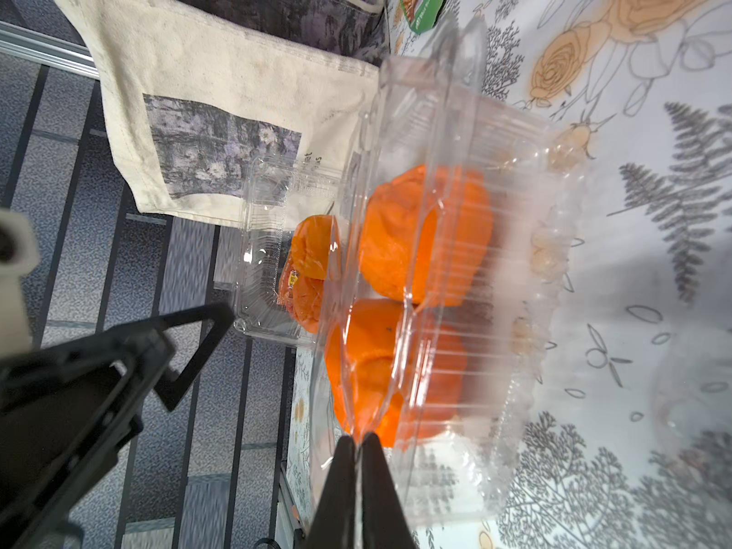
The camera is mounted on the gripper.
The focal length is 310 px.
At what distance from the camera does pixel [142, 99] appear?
31.3 centimeters
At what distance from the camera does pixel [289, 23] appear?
33.7 centimeters
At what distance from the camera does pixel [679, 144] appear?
10.1 centimeters
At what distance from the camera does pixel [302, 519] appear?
45.0 centimeters
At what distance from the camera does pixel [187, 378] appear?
20.1 centimeters
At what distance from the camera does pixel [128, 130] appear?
33.0 centimeters
